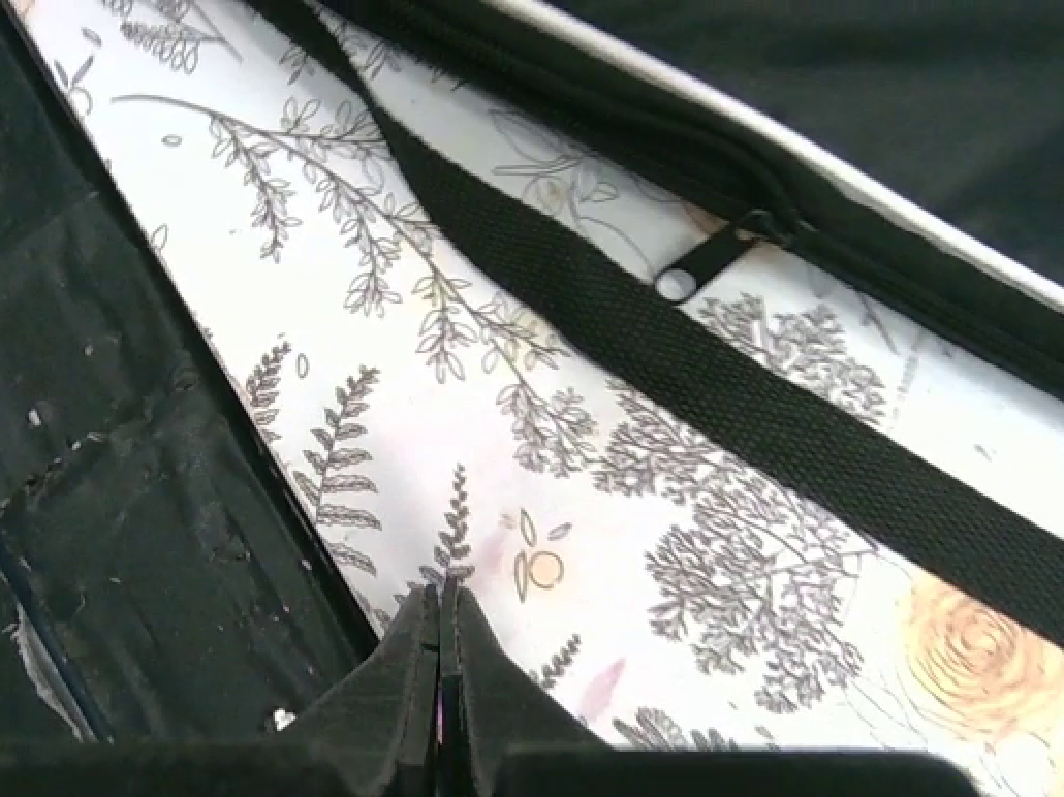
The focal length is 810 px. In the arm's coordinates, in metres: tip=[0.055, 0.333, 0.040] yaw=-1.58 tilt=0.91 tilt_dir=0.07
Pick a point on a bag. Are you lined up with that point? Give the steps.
Bag: pixel (996, 267)
Going straight down, the gripper lands at: (454, 597)
Offset right in the image ≈ 0.100 m
Offset up in the image ≈ 0.061 m
Image right, in the arm's axes = (cos(yaw), sin(yaw)) = (cos(-1.58), sin(-1.58)) = (-0.009, -1.000)
Image up, in the arm's axes = (-sin(yaw), cos(yaw)) = (1.000, -0.009)
Move = offset right × image right + offset up × image up = 0.100 × (-0.009, -1.000) + 0.061 × (1.000, -0.009) = (0.060, -0.101) m
Goal = tip + move = (0.055, 0.333) + (0.060, -0.101) = (0.115, 0.232) m
Length of the move = √(0.060² + (-0.101)²) = 0.117 m
Lined up (within 0.02 m)? 0.117 ≥ 0.02, so no
